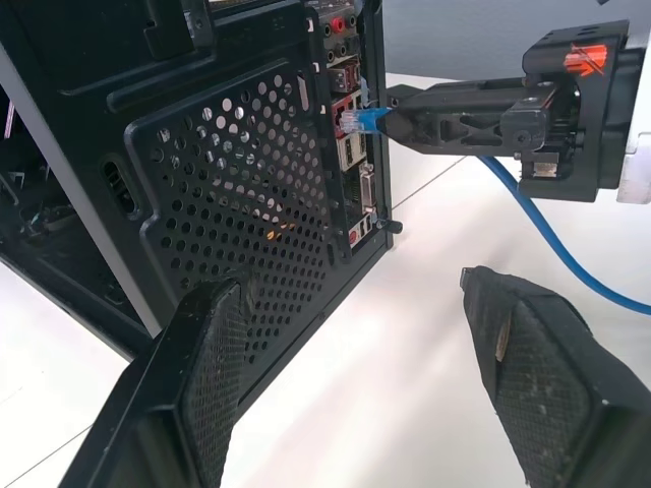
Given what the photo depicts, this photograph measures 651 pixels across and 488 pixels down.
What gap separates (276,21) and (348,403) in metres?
0.19

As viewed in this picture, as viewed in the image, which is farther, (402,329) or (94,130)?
(402,329)

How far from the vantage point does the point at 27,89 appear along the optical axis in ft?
0.36

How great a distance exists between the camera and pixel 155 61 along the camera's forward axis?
13.4cm

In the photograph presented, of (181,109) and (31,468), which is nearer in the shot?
(181,109)

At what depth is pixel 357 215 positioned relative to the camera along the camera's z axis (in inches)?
10.51

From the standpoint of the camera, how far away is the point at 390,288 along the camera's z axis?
288 millimetres

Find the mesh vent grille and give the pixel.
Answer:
[255,192]

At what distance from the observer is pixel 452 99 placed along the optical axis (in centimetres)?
17.2

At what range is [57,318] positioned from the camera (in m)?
0.32

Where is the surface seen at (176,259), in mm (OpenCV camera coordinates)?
(-61, 6, 163)

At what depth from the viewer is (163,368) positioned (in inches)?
2.50

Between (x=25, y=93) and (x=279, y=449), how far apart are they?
0.613 ft

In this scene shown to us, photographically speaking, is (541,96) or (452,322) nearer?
(541,96)

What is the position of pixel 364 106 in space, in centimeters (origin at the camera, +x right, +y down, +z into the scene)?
(2.3, -8.5, 24.3)

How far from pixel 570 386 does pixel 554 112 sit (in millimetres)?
113

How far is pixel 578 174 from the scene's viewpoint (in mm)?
147

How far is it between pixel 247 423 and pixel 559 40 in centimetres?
22.7
